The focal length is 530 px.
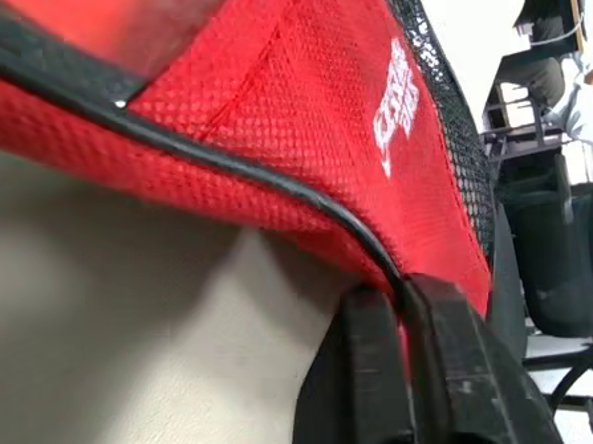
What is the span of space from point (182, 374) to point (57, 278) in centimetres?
3.0

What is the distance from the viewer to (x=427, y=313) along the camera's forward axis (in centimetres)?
7.7

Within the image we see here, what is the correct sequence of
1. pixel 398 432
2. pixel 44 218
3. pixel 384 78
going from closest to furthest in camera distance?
pixel 398 432
pixel 44 218
pixel 384 78

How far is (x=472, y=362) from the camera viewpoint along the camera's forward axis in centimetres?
6.5

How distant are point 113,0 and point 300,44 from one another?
0.102 feet

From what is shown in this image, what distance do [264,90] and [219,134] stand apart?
0.043 feet

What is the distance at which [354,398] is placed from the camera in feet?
0.211

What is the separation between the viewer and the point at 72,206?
8.5cm

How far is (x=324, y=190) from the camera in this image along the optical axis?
0.083 meters

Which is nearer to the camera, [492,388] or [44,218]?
[492,388]

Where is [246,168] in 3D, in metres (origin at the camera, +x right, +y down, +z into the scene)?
(-0.007, -0.007, 0.073)

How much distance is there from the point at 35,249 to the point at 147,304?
0.071 feet

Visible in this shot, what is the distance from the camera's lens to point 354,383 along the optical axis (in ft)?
0.217

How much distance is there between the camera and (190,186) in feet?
0.236

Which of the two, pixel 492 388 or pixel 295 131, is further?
pixel 295 131

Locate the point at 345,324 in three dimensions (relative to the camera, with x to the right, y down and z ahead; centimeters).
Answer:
(0.8, 1.6, 8.1)

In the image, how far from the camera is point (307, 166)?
0.266 feet

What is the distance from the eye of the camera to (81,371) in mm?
86

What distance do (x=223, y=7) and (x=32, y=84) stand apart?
36mm

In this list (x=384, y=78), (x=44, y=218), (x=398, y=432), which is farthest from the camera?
(x=384, y=78)

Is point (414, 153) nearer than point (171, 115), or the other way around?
point (171, 115)

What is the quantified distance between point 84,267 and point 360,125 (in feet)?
0.190

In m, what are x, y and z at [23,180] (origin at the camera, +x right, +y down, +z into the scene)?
(-0.040, -0.006, 0.080)
